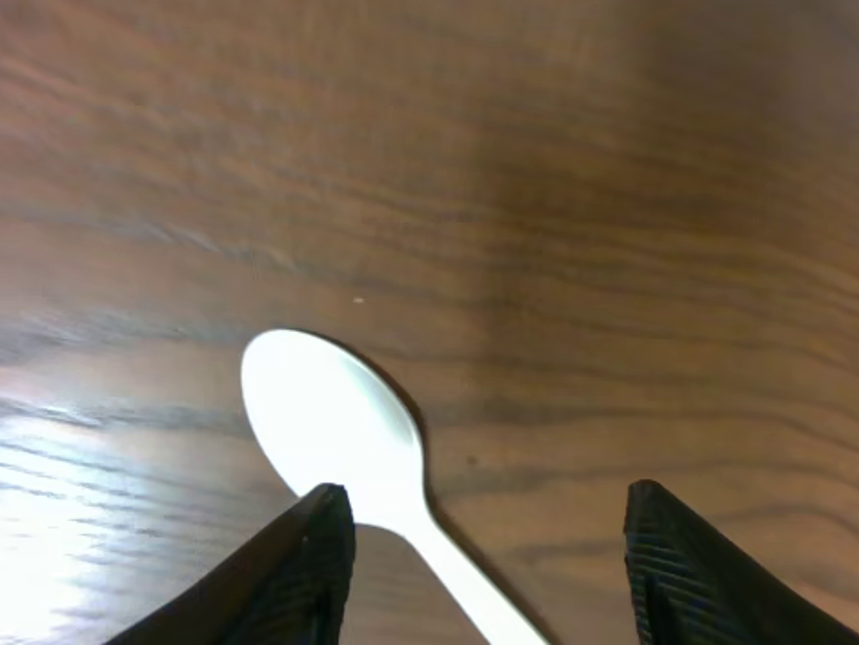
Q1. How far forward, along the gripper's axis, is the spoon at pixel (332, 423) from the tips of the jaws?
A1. Looks like 68 mm.

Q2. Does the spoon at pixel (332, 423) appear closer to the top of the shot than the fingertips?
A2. Yes.

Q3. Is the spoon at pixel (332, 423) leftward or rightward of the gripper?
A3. Left, no doubt.

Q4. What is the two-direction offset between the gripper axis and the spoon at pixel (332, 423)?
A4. Go 42 mm left and 27 mm down.

